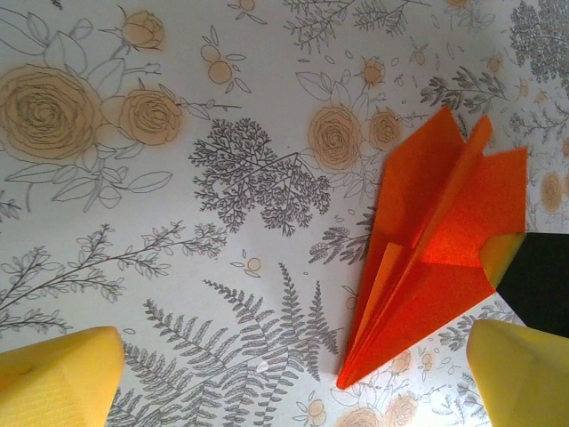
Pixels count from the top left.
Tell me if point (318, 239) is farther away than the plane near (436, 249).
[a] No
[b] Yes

a

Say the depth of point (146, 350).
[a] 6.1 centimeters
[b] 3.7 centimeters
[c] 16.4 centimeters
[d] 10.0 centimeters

c

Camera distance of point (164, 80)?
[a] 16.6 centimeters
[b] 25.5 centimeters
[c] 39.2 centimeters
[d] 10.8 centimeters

a

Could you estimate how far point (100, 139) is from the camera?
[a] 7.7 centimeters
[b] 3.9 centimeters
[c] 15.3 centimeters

c

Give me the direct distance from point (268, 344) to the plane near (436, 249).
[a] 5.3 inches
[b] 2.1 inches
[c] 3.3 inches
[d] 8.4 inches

a

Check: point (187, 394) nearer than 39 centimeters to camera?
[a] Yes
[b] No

a

